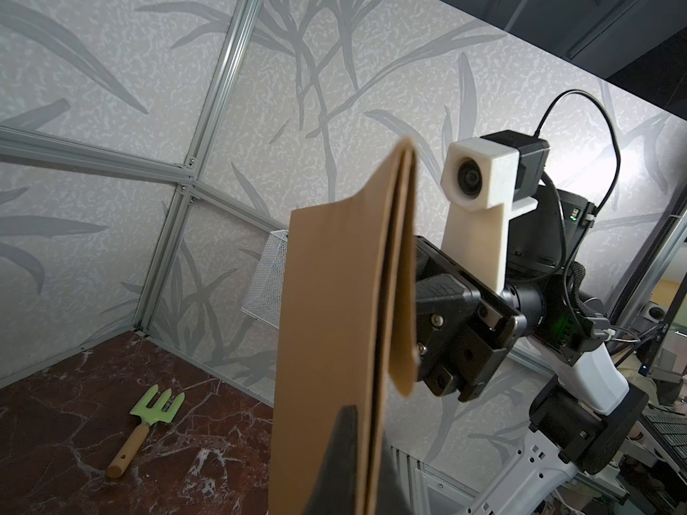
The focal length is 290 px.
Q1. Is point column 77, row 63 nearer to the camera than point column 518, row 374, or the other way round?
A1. point column 77, row 63

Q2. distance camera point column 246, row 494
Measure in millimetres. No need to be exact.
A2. about 507 millimeters

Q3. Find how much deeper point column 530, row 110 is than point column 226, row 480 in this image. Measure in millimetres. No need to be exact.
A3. about 98 millimeters

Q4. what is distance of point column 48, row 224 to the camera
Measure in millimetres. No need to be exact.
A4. about 504 millimeters

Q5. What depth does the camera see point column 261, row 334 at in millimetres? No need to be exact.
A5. about 777 millimeters

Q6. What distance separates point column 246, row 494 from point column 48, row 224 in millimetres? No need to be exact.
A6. about 540 millimeters

